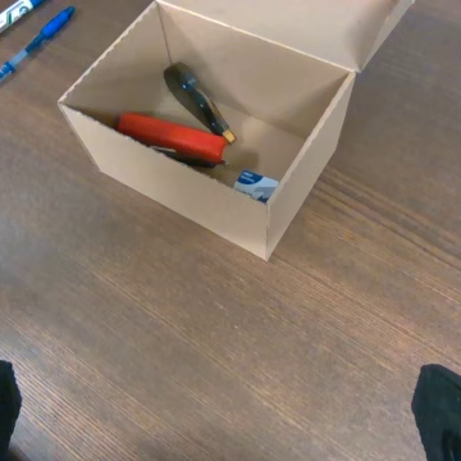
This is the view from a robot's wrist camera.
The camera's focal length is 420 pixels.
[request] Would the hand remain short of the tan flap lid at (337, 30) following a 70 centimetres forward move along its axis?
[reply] No
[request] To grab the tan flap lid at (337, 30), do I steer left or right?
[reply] right
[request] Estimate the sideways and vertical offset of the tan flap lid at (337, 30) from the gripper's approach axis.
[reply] 9.7 centimetres to the right, 7.9 centimetres up
